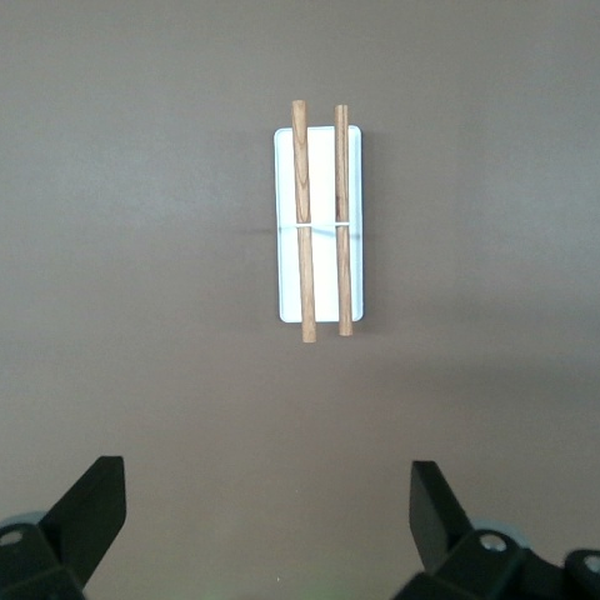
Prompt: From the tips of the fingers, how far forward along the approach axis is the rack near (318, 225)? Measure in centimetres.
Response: About 39.1 cm

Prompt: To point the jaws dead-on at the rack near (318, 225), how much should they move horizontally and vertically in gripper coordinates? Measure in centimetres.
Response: 3.1 cm to the right / 11.8 cm up

